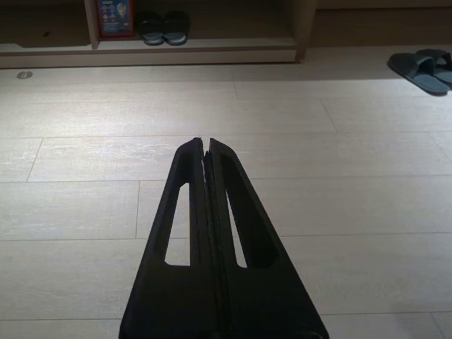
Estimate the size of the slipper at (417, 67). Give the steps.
Actual size ≈ 23.4 cm
Endpoints: (395, 53), (449, 87)
Apparent size = sqrt((449 - 395)^2 + (87 - 53)^2) = 64 px
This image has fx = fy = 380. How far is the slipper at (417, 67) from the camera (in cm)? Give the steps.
Depth = focal length * actual size / apparent size = 380 * 23.4 / 64 = 138.9 cm
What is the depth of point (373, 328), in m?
0.747
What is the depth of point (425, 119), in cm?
125.2
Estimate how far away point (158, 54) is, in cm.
149.2
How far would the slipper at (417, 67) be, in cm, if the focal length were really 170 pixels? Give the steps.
Depth = focal length * actual size / apparent size = 170 * 23.4 / 64 = 62.2 cm
